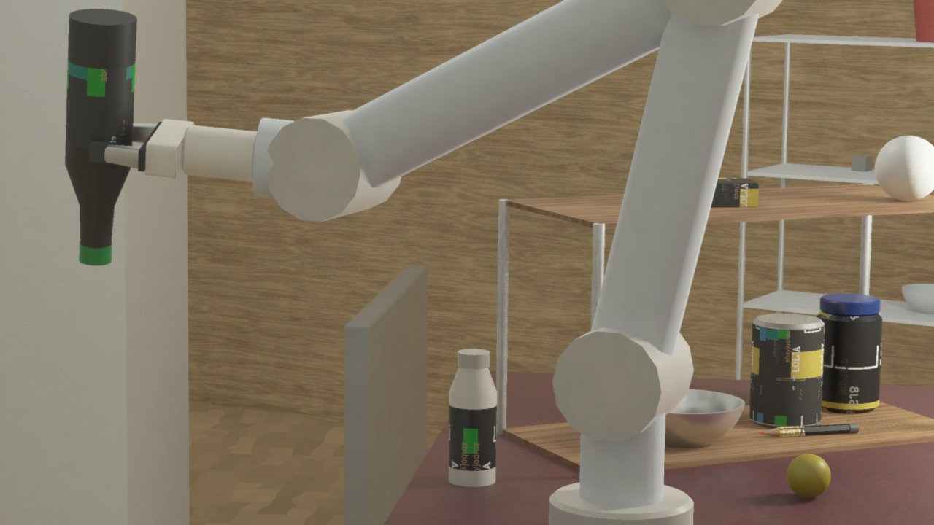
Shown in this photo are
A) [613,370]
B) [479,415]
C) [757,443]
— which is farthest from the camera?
[757,443]

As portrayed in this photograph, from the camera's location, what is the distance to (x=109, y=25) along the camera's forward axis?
1.914m

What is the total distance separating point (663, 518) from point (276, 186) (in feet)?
1.501

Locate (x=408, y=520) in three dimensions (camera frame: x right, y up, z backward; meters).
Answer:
(-0.050, -0.224, -1.893)

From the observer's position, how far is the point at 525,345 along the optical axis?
5.010 metres

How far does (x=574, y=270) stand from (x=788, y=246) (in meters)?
0.520

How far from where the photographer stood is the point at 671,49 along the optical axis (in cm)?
174.7

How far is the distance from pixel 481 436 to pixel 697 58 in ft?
1.492

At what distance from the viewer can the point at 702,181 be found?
5.778 feet

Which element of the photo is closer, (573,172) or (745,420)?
(745,420)

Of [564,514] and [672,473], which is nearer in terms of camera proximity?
[564,514]

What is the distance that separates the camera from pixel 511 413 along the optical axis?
7.643 ft

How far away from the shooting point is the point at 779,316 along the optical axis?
2271 mm

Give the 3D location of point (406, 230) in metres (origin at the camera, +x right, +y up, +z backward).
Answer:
(-0.144, 0.076, -5.134)

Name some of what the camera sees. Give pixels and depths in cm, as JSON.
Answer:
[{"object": "pencil", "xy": [813, 430], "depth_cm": 221.1}, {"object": "bottle", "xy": [98, 119], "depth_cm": 194.1}]

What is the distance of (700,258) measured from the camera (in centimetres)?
476.2

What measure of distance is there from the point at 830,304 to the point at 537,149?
8.683 ft

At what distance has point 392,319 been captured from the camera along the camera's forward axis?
3911 millimetres
